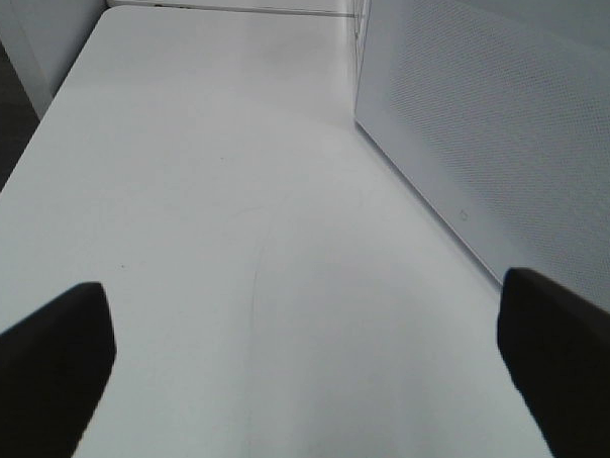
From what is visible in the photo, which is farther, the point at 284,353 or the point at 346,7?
the point at 346,7

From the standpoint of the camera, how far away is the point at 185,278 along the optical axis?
42.5cm

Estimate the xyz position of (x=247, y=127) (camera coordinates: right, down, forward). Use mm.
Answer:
(-63, -112, 546)

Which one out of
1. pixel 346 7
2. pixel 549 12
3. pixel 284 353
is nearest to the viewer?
pixel 549 12

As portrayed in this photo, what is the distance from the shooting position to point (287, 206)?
47.7 cm

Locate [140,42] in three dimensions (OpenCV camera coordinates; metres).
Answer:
(-0.213, -0.241, 0.643)

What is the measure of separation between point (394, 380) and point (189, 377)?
15.1 centimetres

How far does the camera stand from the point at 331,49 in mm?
643

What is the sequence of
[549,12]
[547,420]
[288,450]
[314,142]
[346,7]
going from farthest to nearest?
[346,7]
[314,142]
[288,450]
[549,12]
[547,420]

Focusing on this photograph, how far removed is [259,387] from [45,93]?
0.423m

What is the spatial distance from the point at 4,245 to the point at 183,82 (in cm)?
26.9

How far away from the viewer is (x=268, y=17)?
688 mm

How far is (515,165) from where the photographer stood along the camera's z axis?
352 mm

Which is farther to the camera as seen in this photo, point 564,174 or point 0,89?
point 0,89

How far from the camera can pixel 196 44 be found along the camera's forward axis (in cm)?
64.2

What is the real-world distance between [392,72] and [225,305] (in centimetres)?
25.3

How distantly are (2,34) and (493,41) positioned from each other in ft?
1.551

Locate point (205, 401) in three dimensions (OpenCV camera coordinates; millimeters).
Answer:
(-71, 123, 363)

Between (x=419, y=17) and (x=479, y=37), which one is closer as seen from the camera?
(x=479, y=37)

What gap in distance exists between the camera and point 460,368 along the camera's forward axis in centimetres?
38.2

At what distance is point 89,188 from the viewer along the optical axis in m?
0.486

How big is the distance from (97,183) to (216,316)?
0.195 metres

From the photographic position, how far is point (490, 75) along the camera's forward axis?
34.3cm
